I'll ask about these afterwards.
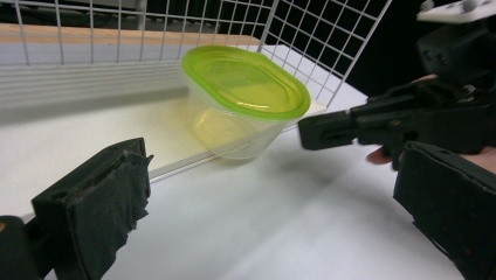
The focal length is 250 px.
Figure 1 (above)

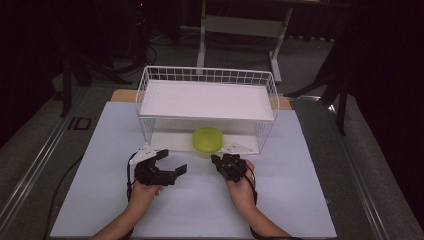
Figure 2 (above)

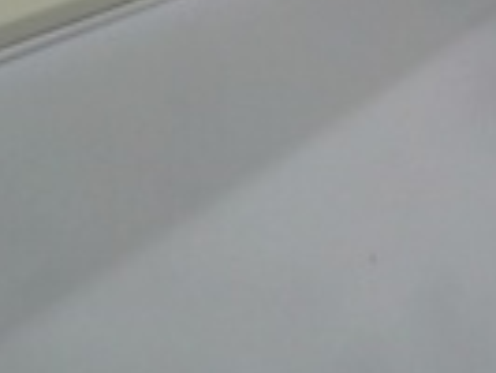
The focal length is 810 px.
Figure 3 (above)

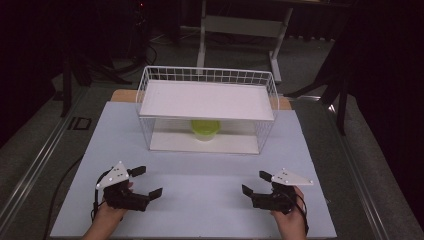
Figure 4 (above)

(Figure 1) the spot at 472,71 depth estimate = 15.4cm
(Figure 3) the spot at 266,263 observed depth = 22.3cm
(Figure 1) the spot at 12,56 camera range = 22.5cm
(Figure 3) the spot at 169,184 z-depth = 23.6cm
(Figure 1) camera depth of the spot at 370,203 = 25.7cm
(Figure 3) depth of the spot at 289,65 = 29.2cm
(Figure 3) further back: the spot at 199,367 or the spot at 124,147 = The spot at 124,147
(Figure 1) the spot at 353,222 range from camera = 22.9cm
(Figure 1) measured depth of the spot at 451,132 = 16.3cm
